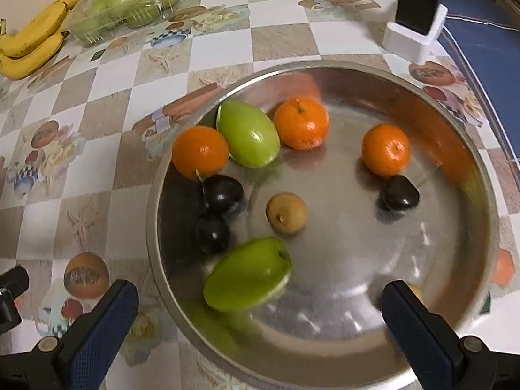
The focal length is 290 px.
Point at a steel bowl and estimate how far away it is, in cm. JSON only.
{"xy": [476, 161], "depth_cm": 16.0}
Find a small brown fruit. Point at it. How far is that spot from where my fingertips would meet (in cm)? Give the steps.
Where the fingertips would meet: at (260, 279), depth ≈ 12.9 cm
Small brown fruit: at (285, 212), depth ≈ 18.0 cm
Forward = object depth - fingertip depth = 18.0 - 12.9 = 5.1 cm
Right of the fingertips ≈ 1.6 cm
Down from the fingertips ≈ -2.9 cm
Distance = √(forward² + right² + down²) = √(5.1² + 1.6² + (-2.9)²) = 6.1 cm
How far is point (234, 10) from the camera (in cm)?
30.6
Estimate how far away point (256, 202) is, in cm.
20.8
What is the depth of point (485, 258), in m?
0.138
